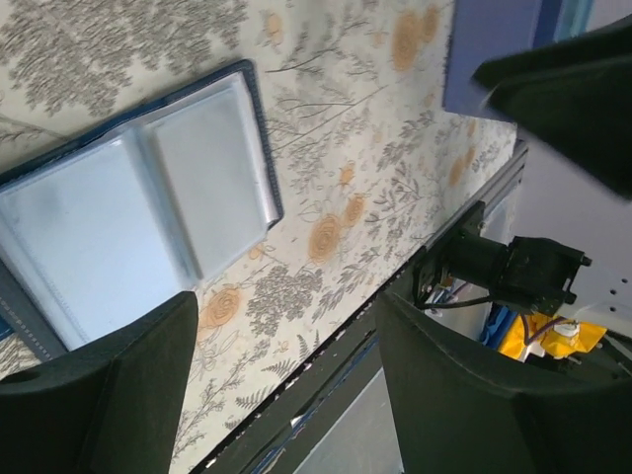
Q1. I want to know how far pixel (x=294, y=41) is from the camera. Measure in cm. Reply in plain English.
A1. 25.0 cm, roughly.

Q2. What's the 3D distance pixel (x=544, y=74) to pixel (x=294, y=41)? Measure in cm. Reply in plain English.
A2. About 13.4 cm, straight-line.

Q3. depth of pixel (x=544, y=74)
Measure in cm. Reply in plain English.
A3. It's about 19.8 cm away.

